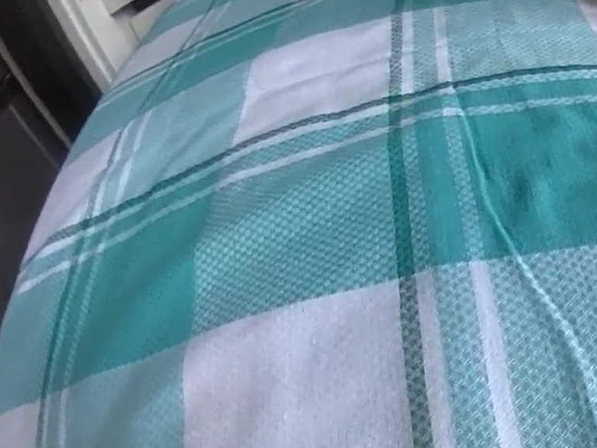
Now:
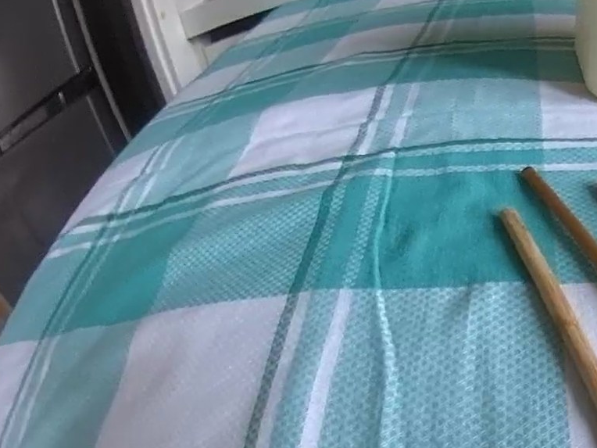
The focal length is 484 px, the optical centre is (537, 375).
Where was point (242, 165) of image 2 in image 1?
[248, 125]
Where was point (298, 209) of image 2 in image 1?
[359, 167]
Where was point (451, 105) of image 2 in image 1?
[492, 30]
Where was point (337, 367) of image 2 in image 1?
[509, 359]
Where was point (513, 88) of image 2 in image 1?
[553, 7]
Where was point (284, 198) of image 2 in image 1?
[331, 156]
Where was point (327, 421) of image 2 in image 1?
[523, 426]
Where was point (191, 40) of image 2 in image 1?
[114, 15]
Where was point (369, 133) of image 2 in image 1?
[406, 68]
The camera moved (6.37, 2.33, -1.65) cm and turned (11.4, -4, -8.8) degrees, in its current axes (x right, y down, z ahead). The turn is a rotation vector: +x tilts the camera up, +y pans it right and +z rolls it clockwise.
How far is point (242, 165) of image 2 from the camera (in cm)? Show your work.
Match in image 1: (248, 125)
Lens distortion: too large to triangulate
Depth by eye ≈ 21.8 cm
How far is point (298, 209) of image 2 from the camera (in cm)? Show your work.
Match in image 1: (359, 167)
Lens distortion: too large to triangulate
Depth by eye ≈ 19.0 cm
